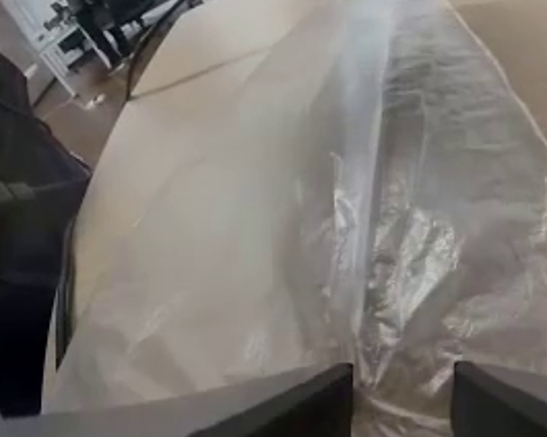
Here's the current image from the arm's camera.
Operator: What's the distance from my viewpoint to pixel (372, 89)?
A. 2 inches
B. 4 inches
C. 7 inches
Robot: C.
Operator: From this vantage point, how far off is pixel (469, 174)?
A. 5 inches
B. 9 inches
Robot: A.
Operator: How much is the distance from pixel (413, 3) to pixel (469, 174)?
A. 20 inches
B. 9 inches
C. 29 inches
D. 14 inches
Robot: B.
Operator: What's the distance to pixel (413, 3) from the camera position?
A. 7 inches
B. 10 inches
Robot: B.
